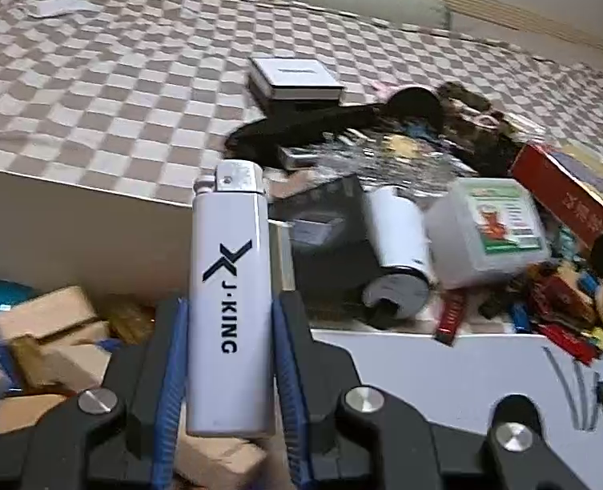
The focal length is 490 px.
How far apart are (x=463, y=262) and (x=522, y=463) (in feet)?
1.238

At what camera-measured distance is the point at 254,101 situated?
0.679 meters

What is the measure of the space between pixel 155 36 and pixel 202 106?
245 mm

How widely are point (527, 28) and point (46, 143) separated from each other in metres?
1.394

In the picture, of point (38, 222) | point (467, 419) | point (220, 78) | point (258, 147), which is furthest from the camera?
point (220, 78)

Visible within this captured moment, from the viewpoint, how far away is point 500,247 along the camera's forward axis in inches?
16.48

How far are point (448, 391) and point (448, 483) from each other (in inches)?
13.17

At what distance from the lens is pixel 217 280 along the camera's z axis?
0.413 feet

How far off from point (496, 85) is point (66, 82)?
0.833 meters

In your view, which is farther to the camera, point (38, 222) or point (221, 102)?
point (221, 102)

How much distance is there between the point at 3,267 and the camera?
31.1 cm

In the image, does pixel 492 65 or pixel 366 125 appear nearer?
pixel 366 125

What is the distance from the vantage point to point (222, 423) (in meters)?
0.111

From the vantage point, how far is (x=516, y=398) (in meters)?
0.384

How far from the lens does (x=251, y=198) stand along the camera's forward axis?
140 millimetres

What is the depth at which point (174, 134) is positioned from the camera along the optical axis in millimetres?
573

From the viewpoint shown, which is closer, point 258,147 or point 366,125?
point 258,147

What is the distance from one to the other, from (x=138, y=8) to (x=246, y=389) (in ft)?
3.083

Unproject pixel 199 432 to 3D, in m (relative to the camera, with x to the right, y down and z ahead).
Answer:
(-0.023, 0.045, 0.110)

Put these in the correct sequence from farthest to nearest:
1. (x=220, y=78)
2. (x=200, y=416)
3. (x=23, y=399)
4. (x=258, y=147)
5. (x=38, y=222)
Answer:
(x=220, y=78) > (x=258, y=147) > (x=38, y=222) > (x=23, y=399) > (x=200, y=416)

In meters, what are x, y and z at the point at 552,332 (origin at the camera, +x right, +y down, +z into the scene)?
(0.255, 0.093, 0.447)

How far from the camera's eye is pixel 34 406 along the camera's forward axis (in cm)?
20.6

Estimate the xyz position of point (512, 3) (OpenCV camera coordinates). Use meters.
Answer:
(0.660, -0.688, 1.253)
